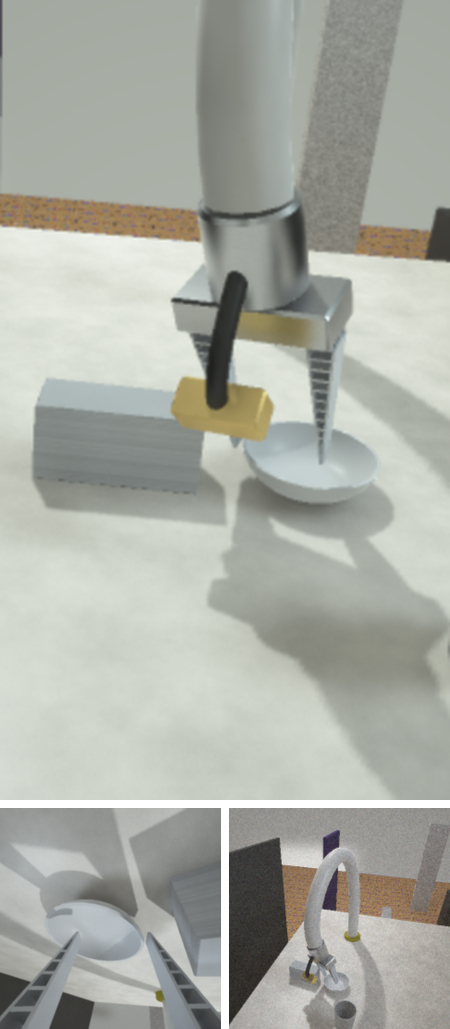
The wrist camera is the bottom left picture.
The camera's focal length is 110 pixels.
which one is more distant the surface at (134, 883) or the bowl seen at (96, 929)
The bowl seen at (96, 929), it's more distant.

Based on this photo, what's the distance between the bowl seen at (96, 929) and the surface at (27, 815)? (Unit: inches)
Just about 4.4 inches.

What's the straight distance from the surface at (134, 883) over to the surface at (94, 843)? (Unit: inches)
Roughly 1.6 inches in a straight line.

